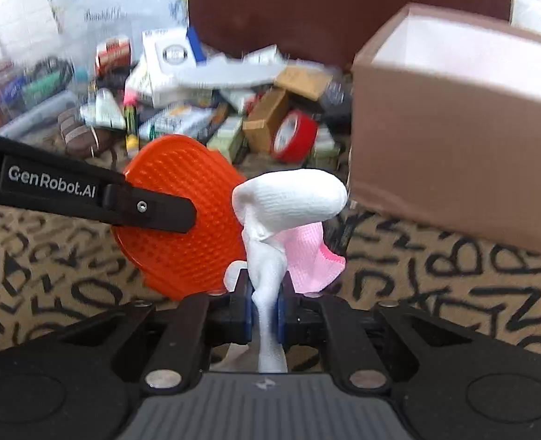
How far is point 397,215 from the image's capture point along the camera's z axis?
0.25 meters

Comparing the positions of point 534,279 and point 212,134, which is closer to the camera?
point 534,279

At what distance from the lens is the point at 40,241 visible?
0.26m

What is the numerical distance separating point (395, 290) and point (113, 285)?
7.49 inches

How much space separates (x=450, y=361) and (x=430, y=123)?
16.6cm

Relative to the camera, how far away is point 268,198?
0.415ft

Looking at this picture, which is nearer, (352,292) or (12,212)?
(352,292)

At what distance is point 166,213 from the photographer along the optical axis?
0.497 ft

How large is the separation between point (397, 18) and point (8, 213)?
456 mm

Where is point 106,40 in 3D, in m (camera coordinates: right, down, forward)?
(-0.343, -0.368, 0.592)

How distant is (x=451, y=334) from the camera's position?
73 millimetres

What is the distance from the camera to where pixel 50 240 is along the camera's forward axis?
0.26 metres

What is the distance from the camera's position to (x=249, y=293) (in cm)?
11.2

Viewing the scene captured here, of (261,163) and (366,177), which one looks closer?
(366,177)

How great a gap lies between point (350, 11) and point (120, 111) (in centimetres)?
33.1

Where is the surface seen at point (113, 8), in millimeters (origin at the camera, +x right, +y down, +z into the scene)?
(-321, -425, 557)

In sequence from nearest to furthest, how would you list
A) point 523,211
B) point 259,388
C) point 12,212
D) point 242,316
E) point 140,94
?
1. point 259,388
2. point 242,316
3. point 523,211
4. point 12,212
5. point 140,94

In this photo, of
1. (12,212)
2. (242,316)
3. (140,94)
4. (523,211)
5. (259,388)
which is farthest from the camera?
(140,94)

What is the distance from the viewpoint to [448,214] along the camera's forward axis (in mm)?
227

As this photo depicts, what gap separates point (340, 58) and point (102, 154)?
1.127 feet

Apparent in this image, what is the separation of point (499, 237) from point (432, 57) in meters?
0.27

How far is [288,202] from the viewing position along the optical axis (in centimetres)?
12.3

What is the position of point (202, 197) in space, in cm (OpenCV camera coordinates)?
(-3.6, -1.2, 17.8)
